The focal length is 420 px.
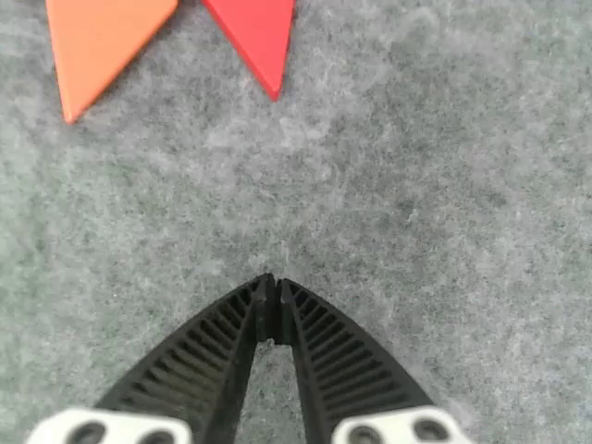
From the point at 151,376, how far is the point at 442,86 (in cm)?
12.8

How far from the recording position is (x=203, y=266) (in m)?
0.131

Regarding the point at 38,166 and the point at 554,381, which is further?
the point at 554,381

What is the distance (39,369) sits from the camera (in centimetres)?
12.2

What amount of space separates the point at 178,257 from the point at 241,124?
47mm

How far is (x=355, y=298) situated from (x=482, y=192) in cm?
5.8

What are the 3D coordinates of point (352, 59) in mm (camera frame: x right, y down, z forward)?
(16, -55, 141)

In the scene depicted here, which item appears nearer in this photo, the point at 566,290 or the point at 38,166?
the point at 38,166

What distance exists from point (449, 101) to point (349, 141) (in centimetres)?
3.9

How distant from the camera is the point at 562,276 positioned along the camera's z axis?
0.496 ft

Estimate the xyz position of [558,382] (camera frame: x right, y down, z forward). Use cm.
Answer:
(9.1, 5.7, 15.0)

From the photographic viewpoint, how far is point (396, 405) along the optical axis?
0.265 ft

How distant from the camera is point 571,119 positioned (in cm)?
15.3

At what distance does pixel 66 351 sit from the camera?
0.123m

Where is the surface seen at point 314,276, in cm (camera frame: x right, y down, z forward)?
(0.3, 1.8, 13.7)

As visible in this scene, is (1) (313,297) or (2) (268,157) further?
(2) (268,157)

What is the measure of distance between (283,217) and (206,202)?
0.025 m

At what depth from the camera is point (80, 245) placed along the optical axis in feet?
0.410

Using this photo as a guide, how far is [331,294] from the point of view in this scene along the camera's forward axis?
138 mm

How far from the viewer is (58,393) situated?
0.401 ft

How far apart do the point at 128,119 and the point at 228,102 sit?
0.103 ft
